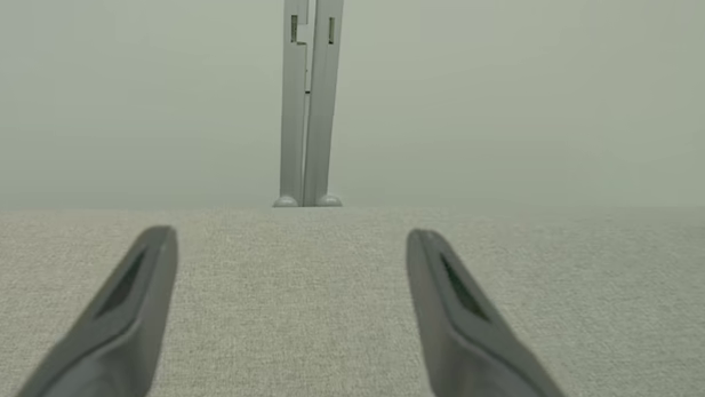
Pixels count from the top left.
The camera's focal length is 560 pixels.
Q: How far into the scene is the surface at x=295, y=110, counting from the camera (inches)? Number only.
A: 31.8
Q: Let me know whether the surface at x=130, y=389 is farther from the camera than 2.4 in. (yes/no)
A: Yes
Q: Please compute the straight-line distance between the surface at x=155, y=257 and the surface at x=165, y=16. Report lengths in inches. Number only.
A: 27.9
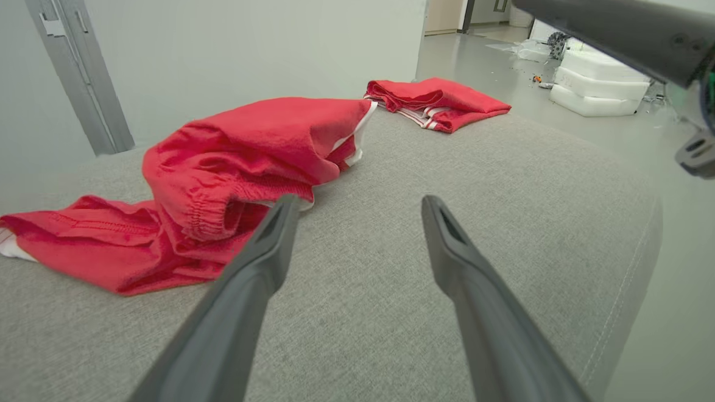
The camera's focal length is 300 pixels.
Q: How far into the scene is the surface at x=626, y=139, counting from the camera (inches)? Number only.
A: 57.0
Q: Let me know whether the surface at x=386, y=270 is farther from the camera than 4 in. (yes/no)
A: Yes
Q: Please compute the straight-line distance between the surface at x=626, y=139 and the surface at x=397, y=267. Report lengths in inches. Number only.
A: 72.1
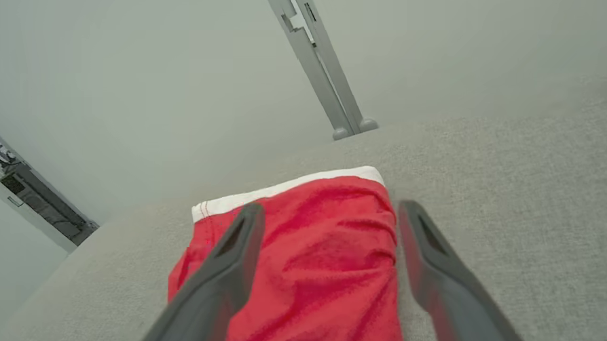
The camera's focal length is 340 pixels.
Q: How far into the scene is the surface at x=330, y=83, counting from the camera (inches)? Number only.
A: 28.8
Q: Let me know whether the surface at x=231, y=116 is farther from the camera than 22 in. (yes/no)
A: Yes
Q: Please compute the straight-line distance between the surface at x=396, y=117 and the surface at x=266, y=104. Report lengths in inches. Number only.
A: 11.9
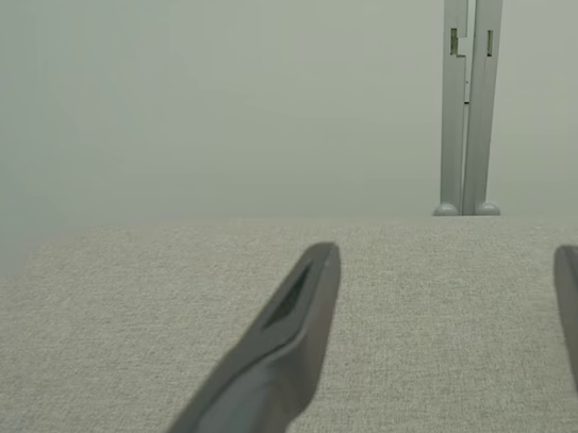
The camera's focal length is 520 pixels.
Q: How far into the scene is the surface at x=442, y=392, counting from the camera (inches)? Number only.
A: 10.6
Q: Let me know whether the surface at x=542, y=390 is farther from the camera than 5 in. (yes/no)
A: Yes
Q: Please compute the straight-line distance between the surface at x=542, y=390 and the surface at x=577, y=281. Report lengths in inches. Number only.
A: 8.2
